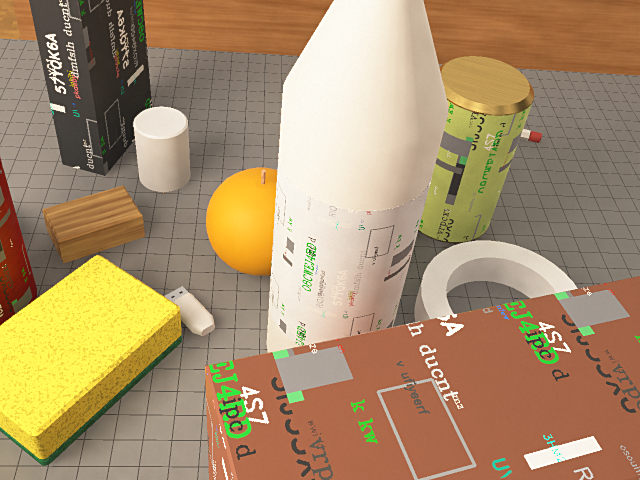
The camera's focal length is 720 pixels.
> Identify whichever of the cylinder at <162, 148> and pixel <342, 381> lies farther from the camera. Answer in a sentence.
In this photo, of the cylinder at <162, 148> and pixel <342, 381>, the more distant one is the cylinder at <162, 148>.
> What's the distance from my viewpoint to the plug at <192, 312>? A rough figure will do. Answer in a sentence.
The range from the camera to the plug at <192, 312> is 0.46 meters.
> How far is the block at <93, 223> from where the picture was taken? A rough figure will do. Answer in a sentence.
The camera's distance to the block at <93, 223> comes out to 0.49 meters.
> Please compare pixel <559, 92> and the can at <474, 146> and say which is nearer to the camera. Answer in a sentence.
Measured from the camera, the closer of pixel <559, 92> and the can at <474, 146> is the can at <474, 146>.
> Compared to pixel <497, 457>, how much farther from the lens is pixel <509, 121>? A rough figure will do. Answer in a sentence.
The additional distance from the camera to pixel <509, 121>, beyond pixel <497, 457>, is 0.28 meters.
